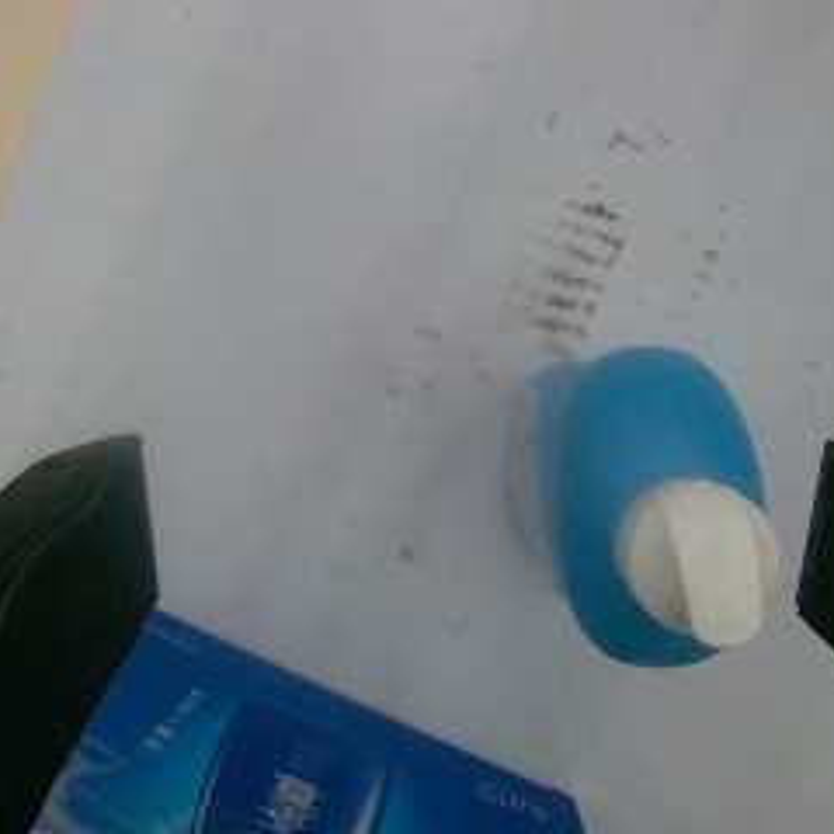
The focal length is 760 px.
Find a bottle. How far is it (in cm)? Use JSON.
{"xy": [630, 460], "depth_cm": 18.0}
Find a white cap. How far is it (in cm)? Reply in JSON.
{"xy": [693, 536], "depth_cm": 15.6}
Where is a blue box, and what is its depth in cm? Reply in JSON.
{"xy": [224, 748], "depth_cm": 26.9}
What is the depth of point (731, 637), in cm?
15.2
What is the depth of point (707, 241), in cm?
34.3
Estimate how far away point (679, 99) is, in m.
0.342
